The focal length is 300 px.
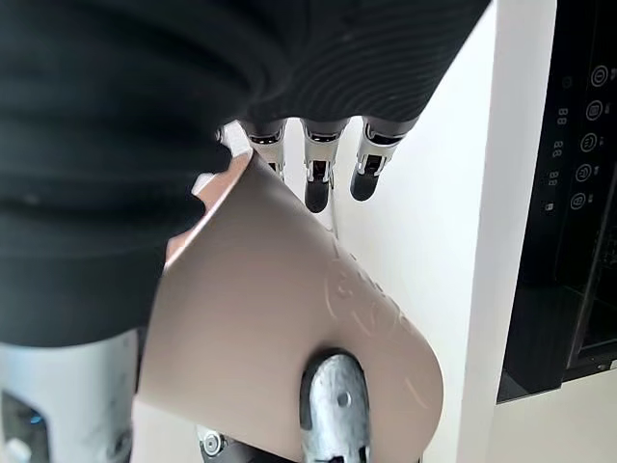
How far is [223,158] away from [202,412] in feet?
0.31

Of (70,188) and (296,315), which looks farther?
(296,315)

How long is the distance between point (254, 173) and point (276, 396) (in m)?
0.09

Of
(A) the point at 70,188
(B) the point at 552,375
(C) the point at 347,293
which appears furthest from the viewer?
(B) the point at 552,375

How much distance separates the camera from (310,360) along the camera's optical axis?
126 millimetres

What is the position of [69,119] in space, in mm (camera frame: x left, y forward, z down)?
(29, 40, -17)

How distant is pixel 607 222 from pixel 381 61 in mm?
389

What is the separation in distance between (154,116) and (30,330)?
0.163 feet

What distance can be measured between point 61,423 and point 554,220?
39.5 cm

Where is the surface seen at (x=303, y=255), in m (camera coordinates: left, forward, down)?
(-0.004, 0.122, 0.003)

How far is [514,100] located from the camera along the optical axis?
0.712ft

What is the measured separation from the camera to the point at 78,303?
62 millimetres

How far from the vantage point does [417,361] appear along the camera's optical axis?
0.16m

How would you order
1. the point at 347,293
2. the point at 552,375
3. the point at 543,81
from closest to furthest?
the point at 347,293
the point at 543,81
the point at 552,375

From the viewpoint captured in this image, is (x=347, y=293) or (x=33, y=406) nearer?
(x=33, y=406)

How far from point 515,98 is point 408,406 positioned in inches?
8.68

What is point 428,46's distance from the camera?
0.06 m

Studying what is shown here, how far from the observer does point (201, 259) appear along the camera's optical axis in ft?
0.34

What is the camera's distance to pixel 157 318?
9.9 cm

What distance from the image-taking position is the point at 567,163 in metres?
0.28

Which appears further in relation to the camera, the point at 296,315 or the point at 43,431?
the point at 296,315

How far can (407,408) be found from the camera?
15.3 centimetres

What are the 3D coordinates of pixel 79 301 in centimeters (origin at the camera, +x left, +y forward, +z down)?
(4.3, 6.2, 1.1)
